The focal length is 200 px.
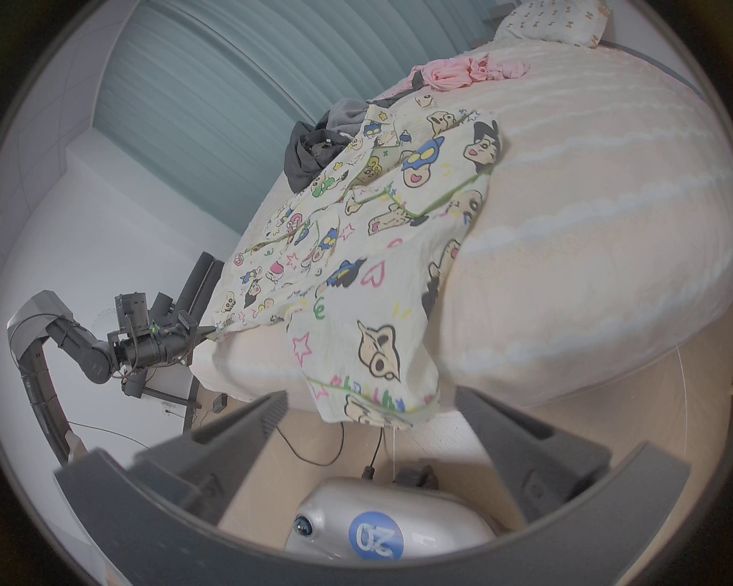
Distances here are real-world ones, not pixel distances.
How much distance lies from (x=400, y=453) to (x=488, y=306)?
0.538 meters

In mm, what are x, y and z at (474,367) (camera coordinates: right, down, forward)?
(71, 49, 115)

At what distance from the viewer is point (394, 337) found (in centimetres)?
11.8

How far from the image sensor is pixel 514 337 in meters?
0.100

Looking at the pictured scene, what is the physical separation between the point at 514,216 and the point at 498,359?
9.9 cm

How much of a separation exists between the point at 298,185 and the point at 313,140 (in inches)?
5.10

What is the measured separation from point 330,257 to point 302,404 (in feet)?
0.699

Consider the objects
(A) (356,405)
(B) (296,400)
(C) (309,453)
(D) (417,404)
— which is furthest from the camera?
(C) (309,453)

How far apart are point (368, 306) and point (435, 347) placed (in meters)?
0.053

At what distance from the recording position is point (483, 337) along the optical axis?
0.110 meters

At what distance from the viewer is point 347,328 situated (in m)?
0.145

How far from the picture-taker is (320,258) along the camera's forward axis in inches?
9.26

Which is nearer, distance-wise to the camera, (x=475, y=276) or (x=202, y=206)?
(x=475, y=276)

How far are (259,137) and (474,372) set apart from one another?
207.8 cm

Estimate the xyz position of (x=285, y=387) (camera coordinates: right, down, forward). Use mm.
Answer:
(-102, 119, 228)

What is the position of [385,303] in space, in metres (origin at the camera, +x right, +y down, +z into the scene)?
(0.013, 0.006, 0.129)

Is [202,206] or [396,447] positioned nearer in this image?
[396,447]

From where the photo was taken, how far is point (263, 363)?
0.771 ft

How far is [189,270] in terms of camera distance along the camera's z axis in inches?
66.70

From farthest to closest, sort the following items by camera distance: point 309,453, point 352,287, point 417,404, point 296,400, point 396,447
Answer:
point 309,453 → point 396,447 → point 296,400 → point 352,287 → point 417,404

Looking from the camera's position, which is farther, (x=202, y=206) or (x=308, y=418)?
(x=202, y=206)

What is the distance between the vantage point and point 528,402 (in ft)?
0.446

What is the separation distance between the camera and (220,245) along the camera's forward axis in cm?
201.1
